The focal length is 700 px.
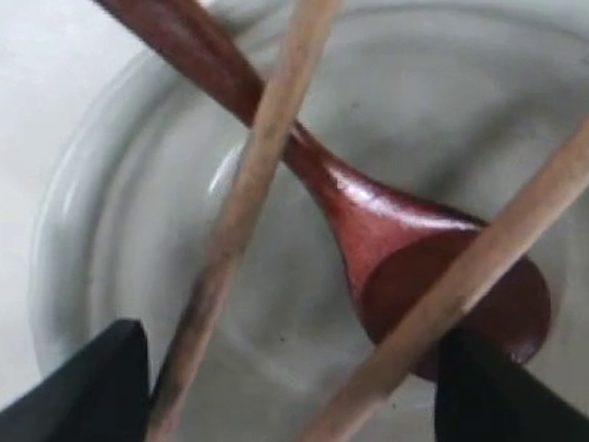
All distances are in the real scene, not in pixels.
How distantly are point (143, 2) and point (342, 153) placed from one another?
2.99 inches

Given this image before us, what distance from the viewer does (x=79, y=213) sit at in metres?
0.123

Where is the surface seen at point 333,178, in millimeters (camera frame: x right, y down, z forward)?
(8, -8, 135)

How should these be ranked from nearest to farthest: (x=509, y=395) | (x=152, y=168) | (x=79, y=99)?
(x=509, y=395)
(x=152, y=168)
(x=79, y=99)

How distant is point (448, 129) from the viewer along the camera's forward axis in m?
0.159

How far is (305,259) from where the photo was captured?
0.173 metres

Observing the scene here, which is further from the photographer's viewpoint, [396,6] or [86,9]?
[86,9]

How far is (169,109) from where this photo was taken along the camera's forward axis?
0.124 metres

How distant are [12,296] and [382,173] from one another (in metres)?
0.104

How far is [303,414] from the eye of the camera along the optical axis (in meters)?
0.183

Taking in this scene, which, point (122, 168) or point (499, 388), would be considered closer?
point (499, 388)

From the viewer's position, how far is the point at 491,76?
5.76 inches

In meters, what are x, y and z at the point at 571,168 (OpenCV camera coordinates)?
(0.043, -0.008, 0.111)

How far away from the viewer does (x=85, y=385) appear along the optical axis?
0.091m

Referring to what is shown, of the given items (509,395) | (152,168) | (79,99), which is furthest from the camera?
(79,99)

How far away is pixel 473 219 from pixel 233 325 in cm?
6.6

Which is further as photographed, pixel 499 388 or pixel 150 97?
pixel 150 97

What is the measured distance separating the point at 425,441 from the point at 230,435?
0.048m

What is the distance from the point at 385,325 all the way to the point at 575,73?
0.066 meters

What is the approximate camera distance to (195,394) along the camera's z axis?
16.6 centimetres

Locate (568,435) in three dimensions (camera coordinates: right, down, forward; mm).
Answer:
(32, 25, 84)

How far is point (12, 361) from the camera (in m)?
0.197

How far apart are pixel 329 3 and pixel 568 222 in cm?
8.6
